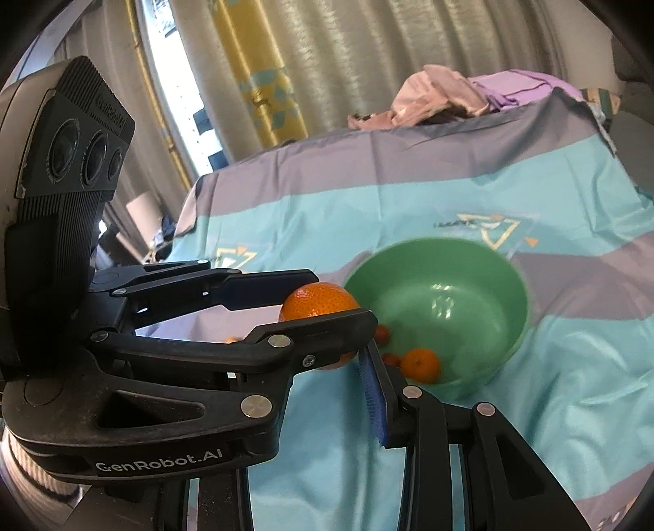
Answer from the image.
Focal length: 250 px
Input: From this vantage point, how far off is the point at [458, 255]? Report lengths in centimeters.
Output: It's about 28.7 cm away.
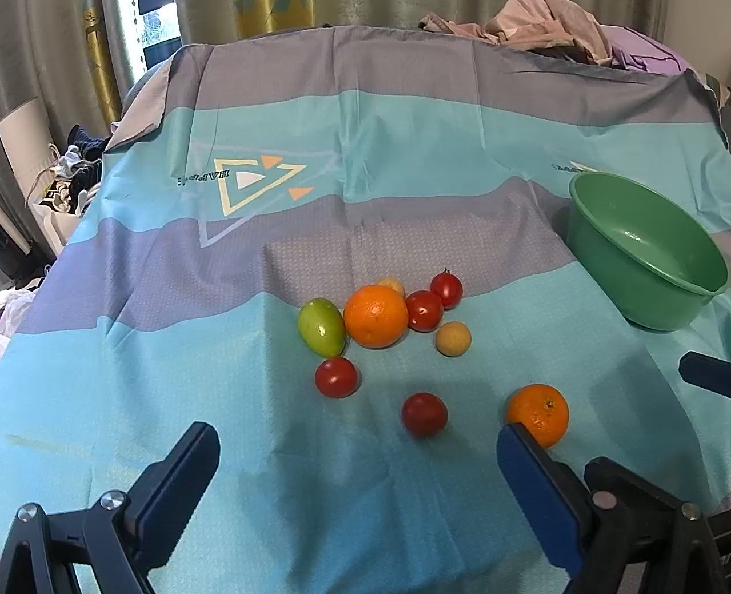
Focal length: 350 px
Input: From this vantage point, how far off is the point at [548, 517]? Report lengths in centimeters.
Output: It's about 6.5 cm away.
